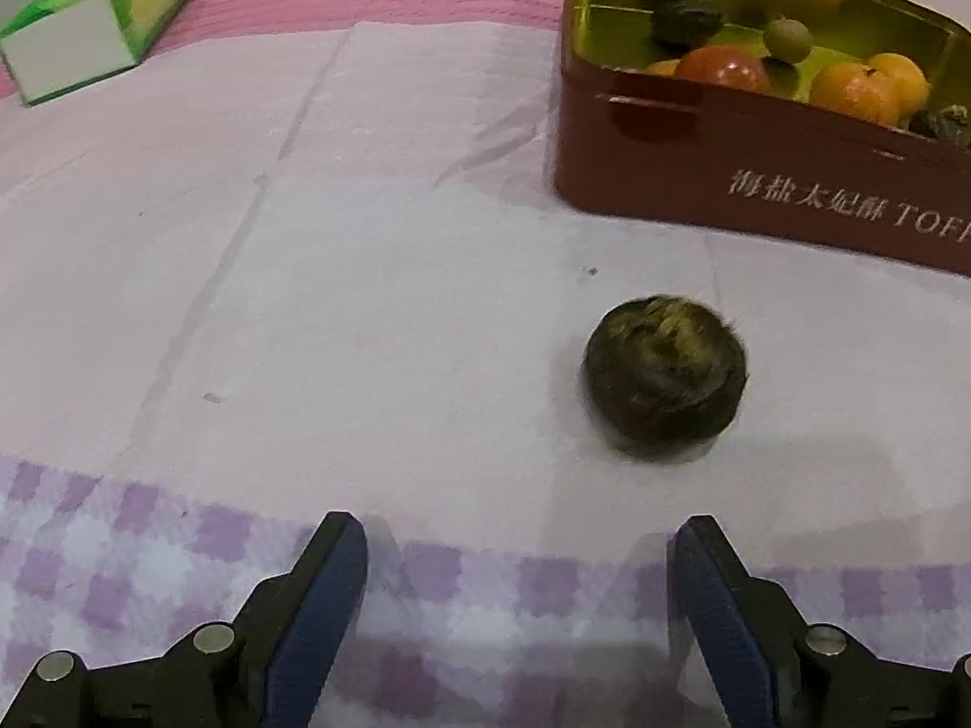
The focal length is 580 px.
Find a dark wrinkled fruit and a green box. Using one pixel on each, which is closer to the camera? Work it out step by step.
Dark wrinkled fruit: pixel (665, 374), depth ~ 12.0 cm
Green box: pixel (101, 10), depth ~ 21.6 cm
Comparison: 12.0 < 21.6
Closer to the camera: dark wrinkled fruit
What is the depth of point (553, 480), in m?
0.131
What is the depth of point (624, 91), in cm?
14.1
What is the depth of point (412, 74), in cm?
22.4
